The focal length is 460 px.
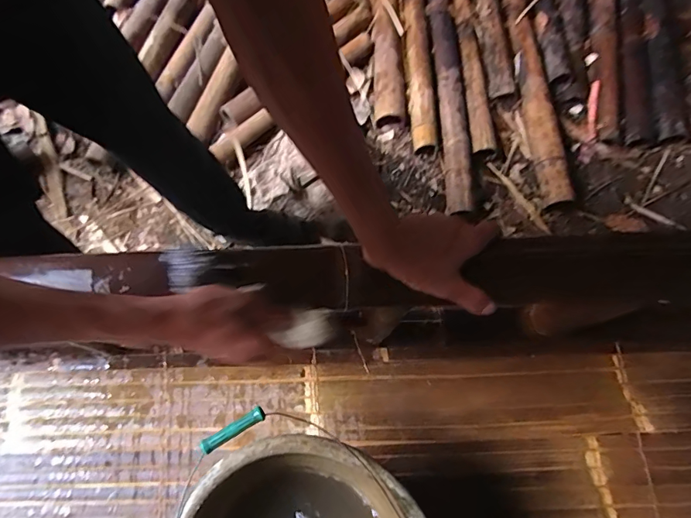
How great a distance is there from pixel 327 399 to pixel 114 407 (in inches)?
12.86

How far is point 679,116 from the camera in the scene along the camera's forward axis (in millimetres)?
1357

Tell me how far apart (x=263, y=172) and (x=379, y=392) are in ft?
2.390

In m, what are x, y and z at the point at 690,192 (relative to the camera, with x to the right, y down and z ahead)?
(0.888, -0.165, 1.289)

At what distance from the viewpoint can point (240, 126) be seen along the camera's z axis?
1.227 metres

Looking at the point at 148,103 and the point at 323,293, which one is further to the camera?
the point at 148,103

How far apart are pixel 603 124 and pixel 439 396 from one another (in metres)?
1.013

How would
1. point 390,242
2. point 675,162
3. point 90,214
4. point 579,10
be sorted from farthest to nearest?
point 579,10, point 675,162, point 90,214, point 390,242

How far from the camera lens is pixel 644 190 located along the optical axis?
1.288 m

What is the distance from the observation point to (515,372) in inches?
27.32

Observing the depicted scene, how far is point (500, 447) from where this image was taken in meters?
0.658

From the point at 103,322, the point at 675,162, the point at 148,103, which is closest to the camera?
the point at 103,322

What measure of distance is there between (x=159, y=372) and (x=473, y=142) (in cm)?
95.9

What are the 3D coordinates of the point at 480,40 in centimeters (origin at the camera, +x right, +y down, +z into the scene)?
(37.7, -61.8, 140.1)

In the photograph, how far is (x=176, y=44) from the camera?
135.3 centimetres

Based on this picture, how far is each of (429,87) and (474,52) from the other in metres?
0.183

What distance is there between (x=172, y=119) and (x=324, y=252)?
408 mm

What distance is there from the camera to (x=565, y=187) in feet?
3.950

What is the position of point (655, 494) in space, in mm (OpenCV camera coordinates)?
(413, 319, 630)

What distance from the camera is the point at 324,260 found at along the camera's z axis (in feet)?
1.444

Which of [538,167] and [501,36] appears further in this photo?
[501,36]

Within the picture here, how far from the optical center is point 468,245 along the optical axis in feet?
1.404

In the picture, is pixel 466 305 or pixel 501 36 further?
pixel 501 36
